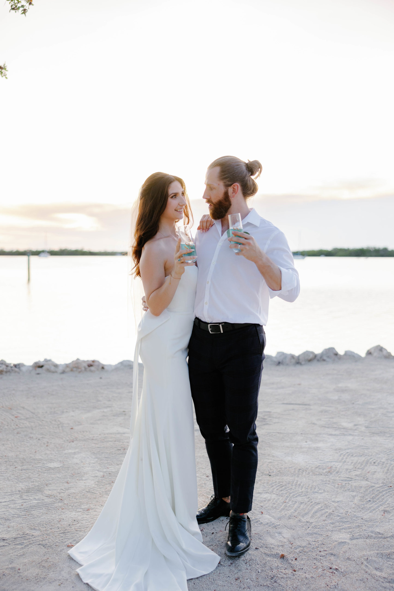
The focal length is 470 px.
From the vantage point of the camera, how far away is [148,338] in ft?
8.79

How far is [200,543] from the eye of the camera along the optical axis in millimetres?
2541

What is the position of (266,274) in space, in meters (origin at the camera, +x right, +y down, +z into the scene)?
(0.37, -0.11, 2.47)

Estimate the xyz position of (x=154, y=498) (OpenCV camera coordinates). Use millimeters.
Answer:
(-233, 1111, 2559)

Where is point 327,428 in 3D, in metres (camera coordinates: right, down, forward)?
(1.26, 1.29, 4.50)

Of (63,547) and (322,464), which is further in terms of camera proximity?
(322,464)

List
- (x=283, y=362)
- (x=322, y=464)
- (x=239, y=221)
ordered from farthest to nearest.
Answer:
1. (x=283, y=362)
2. (x=322, y=464)
3. (x=239, y=221)

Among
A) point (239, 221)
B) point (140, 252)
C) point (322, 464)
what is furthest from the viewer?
point (322, 464)

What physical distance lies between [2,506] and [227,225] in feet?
7.66

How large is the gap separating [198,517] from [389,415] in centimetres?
276

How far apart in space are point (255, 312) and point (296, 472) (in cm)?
160

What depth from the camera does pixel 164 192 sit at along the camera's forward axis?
8.98 feet

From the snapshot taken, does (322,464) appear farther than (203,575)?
Yes

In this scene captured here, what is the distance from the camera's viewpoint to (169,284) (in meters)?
2.49

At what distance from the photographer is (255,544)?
2662 mm

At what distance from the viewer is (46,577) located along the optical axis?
235 cm

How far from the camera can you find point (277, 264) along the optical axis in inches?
103

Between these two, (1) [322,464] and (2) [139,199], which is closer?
(2) [139,199]

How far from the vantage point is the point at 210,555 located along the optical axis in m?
2.49

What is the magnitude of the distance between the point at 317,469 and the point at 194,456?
1.36 metres

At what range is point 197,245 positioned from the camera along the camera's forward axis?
9.32 feet

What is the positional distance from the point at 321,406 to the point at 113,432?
7.49 feet

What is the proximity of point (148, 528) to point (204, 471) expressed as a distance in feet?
3.71
